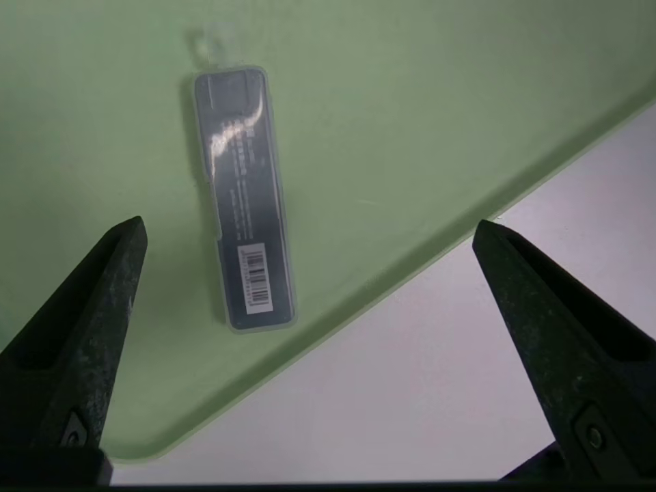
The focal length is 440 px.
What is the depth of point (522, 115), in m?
0.23
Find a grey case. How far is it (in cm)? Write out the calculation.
Pixel: (245, 198)
Edges: (226, 70), (268, 328)
Span in pixels = sqrt((268 - 226)^2 + (328 - 70)^2) = 261 px
Physical span ≈ 12.3 cm
Depth = focal length * physical span / span in pixels = 440 * 12.3 / 261 = 20.7 cm
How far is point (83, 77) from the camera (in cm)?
21.0
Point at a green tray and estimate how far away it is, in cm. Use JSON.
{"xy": [13, 137], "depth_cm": 21.3}
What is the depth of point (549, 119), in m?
0.23
